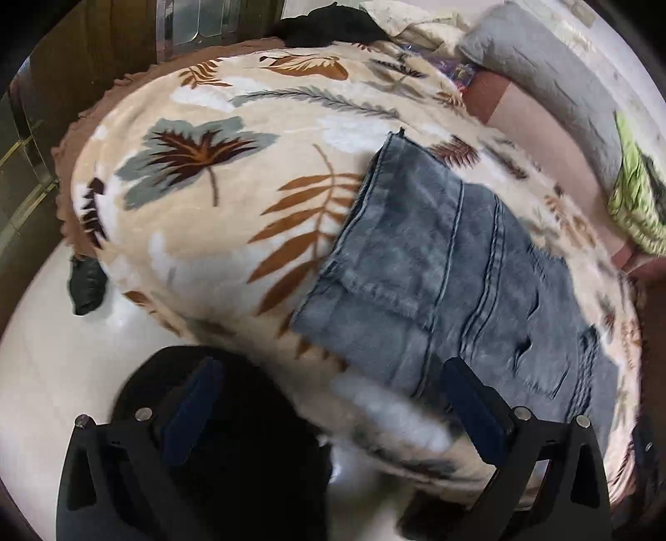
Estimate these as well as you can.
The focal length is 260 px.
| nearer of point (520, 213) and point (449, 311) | Point (449, 311). |
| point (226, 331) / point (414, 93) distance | 22 inches. |
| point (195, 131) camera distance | 8 inches. |
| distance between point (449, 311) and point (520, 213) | 12 inches. |
